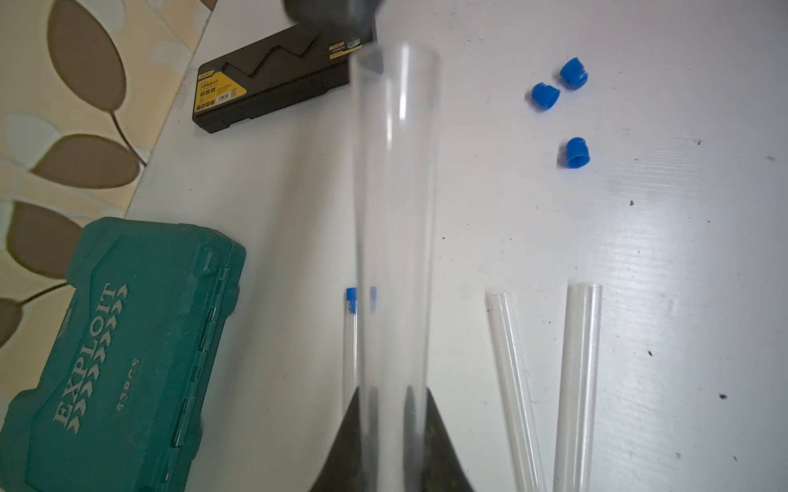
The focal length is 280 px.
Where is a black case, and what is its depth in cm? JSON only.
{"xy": [288, 67], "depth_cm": 31.9}
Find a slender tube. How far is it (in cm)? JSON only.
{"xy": [584, 294], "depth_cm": 20.4}
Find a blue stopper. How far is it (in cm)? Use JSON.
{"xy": [573, 72], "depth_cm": 24.0}
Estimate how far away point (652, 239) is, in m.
0.202
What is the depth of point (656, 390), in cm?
18.0
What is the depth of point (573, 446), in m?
0.184
